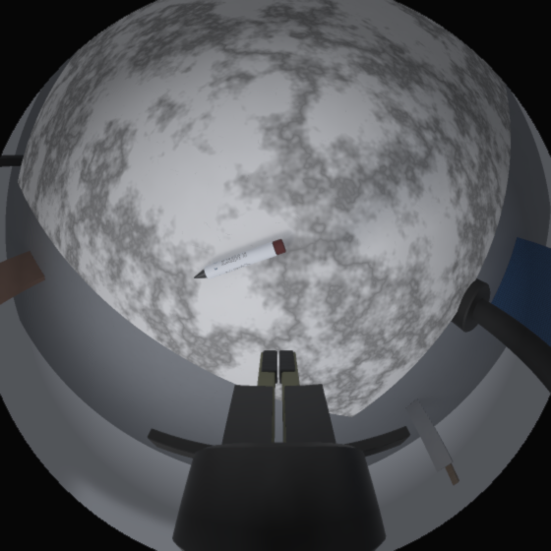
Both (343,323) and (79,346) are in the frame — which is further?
(79,346)

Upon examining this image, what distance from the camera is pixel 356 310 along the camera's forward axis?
7.18 inches

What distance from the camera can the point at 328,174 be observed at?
141 millimetres

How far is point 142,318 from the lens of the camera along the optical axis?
187 millimetres

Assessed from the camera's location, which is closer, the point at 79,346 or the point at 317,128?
the point at 317,128

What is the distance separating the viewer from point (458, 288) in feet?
0.582

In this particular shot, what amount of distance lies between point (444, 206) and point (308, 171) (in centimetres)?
17.0

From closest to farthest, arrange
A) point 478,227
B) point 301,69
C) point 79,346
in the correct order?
point 301,69
point 478,227
point 79,346

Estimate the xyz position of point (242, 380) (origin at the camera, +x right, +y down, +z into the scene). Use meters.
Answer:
(-0.043, 0.137, 0.215)

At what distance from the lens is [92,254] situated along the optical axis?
6.29 inches

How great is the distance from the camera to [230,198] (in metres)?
0.148

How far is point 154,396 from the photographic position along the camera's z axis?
114.9 centimetres

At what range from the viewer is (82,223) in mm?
146

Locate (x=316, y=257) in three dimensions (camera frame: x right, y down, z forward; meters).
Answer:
(0.037, -0.016, 0.165)

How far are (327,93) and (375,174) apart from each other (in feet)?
0.309

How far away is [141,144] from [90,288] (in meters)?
1.360

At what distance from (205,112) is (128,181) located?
0.106m
